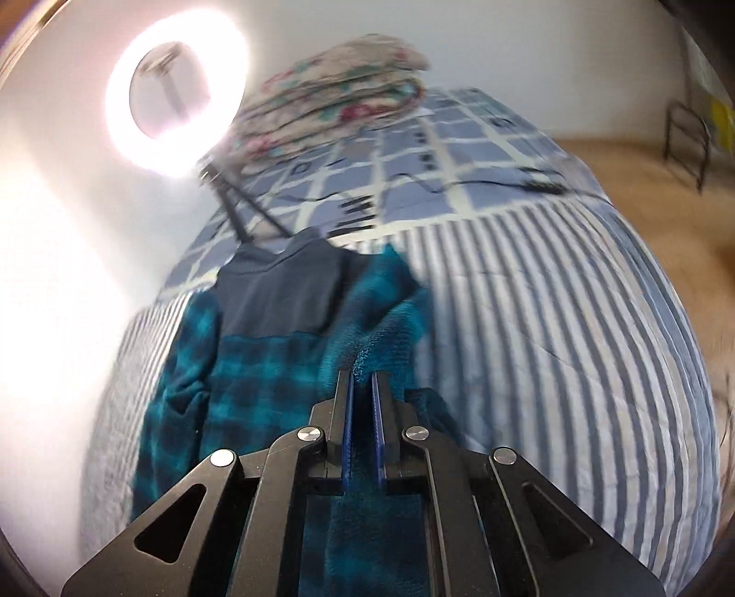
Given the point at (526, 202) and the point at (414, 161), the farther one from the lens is the point at (414, 161).
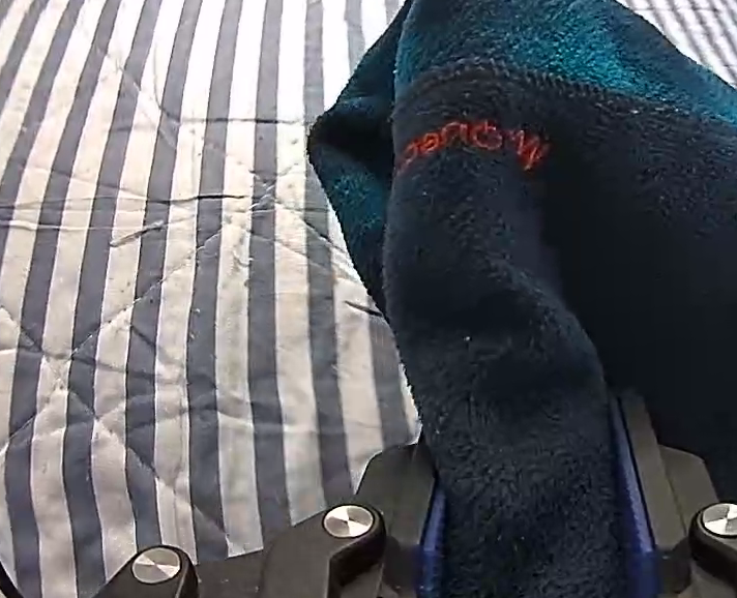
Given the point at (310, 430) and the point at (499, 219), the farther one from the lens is the point at (310, 430).
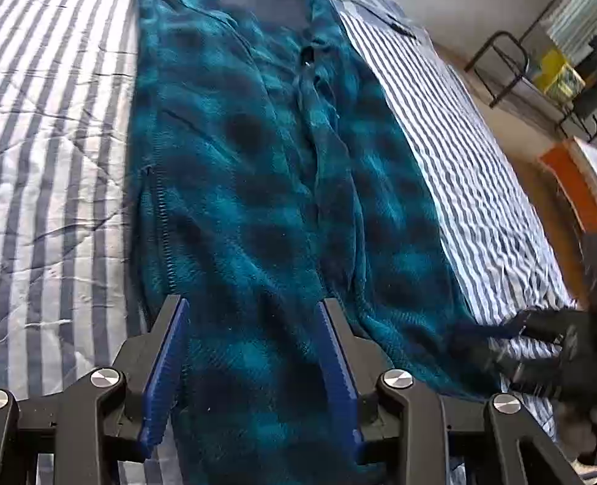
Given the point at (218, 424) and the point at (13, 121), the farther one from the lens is the point at (13, 121).
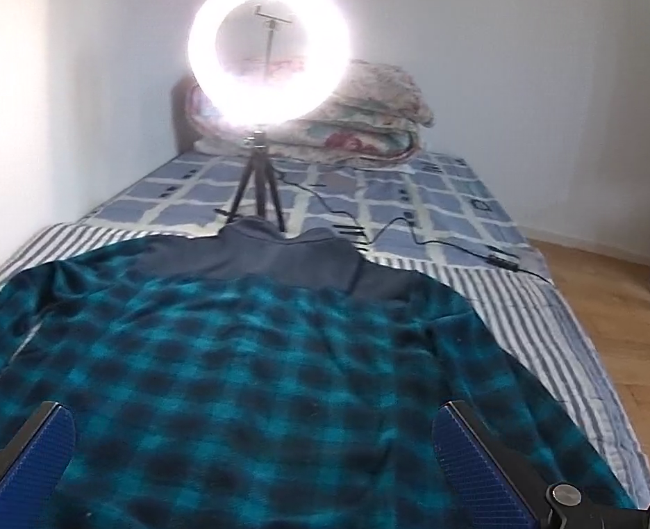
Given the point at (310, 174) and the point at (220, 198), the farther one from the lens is the point at (310, 174).
